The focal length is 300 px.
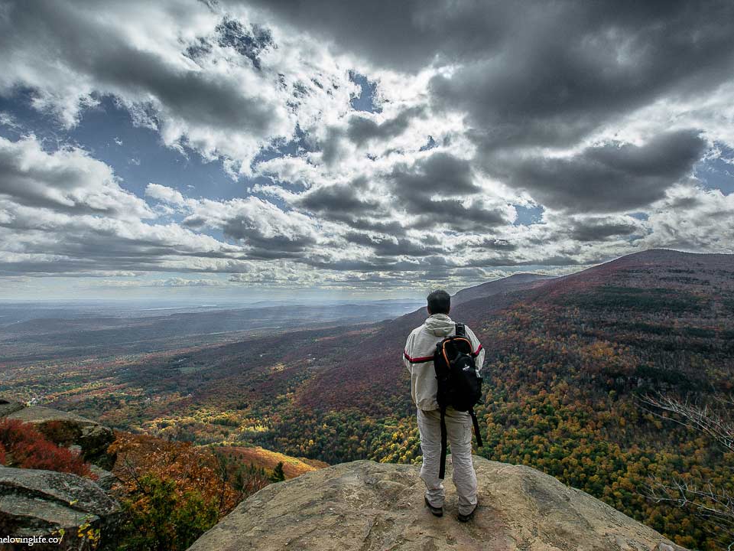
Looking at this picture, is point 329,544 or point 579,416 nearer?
point 329,544

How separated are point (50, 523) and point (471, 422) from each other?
324 inches

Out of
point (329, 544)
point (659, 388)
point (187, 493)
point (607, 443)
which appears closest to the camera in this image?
point (329, 544)

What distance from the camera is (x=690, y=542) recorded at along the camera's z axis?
38240 mm

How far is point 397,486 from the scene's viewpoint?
7.03 meters

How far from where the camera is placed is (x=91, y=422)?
43.5ft

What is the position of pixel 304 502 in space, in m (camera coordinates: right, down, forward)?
(-1.41, 5.14, 6.60)

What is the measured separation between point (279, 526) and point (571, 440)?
74.4m

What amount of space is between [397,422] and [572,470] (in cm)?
3639

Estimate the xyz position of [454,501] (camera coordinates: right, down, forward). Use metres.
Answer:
(1.73, 4.60, 6.03)

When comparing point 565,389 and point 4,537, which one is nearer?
point 4,537

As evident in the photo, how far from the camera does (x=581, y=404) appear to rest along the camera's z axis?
72907 mm

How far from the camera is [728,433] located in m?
7.49

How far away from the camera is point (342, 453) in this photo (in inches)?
2643

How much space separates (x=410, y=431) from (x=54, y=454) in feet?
225

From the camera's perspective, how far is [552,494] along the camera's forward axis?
22.1ft

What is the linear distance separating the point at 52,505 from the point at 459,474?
8206 millimetres

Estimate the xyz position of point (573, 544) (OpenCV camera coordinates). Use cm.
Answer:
(340, 452, 507)

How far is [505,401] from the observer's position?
3039 inches

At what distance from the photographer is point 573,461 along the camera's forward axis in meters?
53.6

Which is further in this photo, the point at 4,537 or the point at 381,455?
the point at 381,455

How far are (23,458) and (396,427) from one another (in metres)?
72.5

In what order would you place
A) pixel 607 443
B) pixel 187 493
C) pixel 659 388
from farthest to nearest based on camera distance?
pixel 659 388 → pixel 607 443 → pixel 187 493
